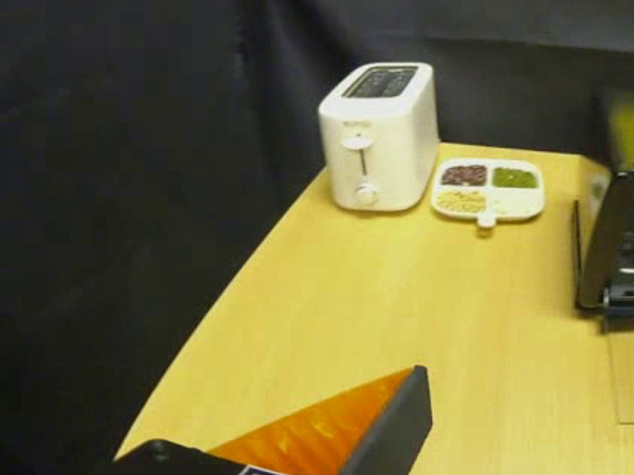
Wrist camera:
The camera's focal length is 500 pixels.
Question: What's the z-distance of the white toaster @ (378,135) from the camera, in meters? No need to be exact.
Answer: The depth of the white toaster @ (378,135) is 0.55 m.

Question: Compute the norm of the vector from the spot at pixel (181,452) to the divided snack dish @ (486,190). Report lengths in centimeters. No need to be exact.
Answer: The segment joining the spot at pixel (181,452) and the divided snack dish @ (486,190) has a length of 59 cm.

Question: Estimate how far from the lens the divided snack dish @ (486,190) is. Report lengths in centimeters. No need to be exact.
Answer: The depth of the divided snack dish @ (486,190) is 62 cm.

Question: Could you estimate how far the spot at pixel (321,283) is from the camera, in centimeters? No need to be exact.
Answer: In camera coordinates, the spot at pixel (321,283) has a depth of 53 cm.

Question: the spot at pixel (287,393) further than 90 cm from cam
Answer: no

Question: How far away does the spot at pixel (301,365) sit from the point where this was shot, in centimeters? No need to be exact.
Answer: Looking through the camera, the spot at pixel (301,365) is about 44 cm away.

